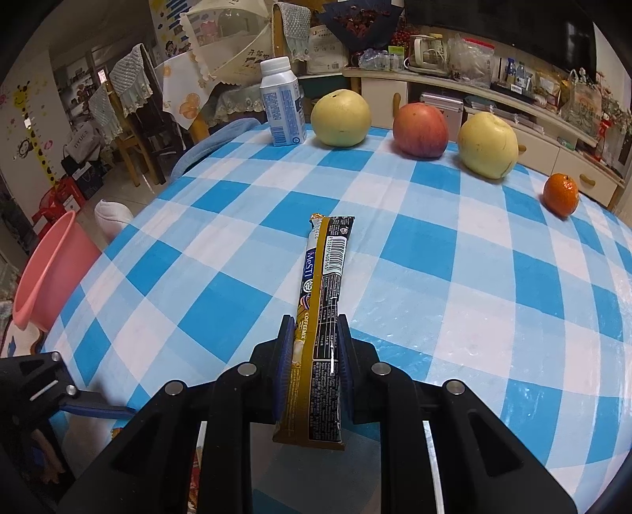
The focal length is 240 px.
Prompt: Point (163, 329) is how far from the camera?
Response: 15.6 centimeters.

Prompt: If I'm looking through this camera, how far away is point (399, 405)?
Response: 6.1 centimeters.

Prompt: How far is point (145, 102) to point (163, 329)?
Response: 134.8 centimeters.

Prompt: Judge whether point (486, 104) lies more than 40 centimeters away from the camera. (Y/N)
Response: Y.

Prompt: Between point (316, 271) and point (352, 347), what's the distance?
Response: 5.3 centimeters.

Prompt: Which has the larger depth value, point (316, 271) or point (352, 347)?
Response: Point (316, 271).

Prompt: Check whether the distance from the camera to point (275, 352) exceeds 20 centimeters. (Y/N)
Response: N.

